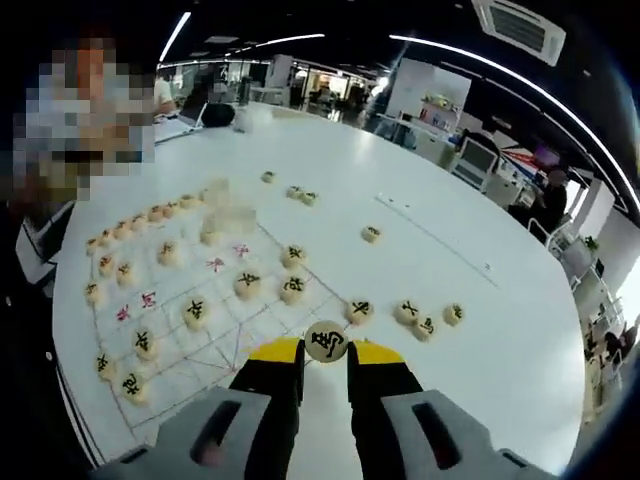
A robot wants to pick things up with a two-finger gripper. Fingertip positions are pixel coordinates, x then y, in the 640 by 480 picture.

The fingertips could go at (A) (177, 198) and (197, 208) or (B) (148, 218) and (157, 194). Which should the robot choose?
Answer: A

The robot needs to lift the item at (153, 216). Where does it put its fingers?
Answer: [[167, 224], [174, 198]]

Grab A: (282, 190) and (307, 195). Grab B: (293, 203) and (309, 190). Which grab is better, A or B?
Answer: B

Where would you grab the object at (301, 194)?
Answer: [[282, 188], [322, 206]]

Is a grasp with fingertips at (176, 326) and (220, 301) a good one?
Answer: Yes

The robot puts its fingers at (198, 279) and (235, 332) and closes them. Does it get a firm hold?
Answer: No

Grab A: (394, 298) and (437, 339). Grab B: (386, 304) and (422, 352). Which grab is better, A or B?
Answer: A

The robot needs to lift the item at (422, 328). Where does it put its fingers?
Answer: [[380, 308], [444, 330]]

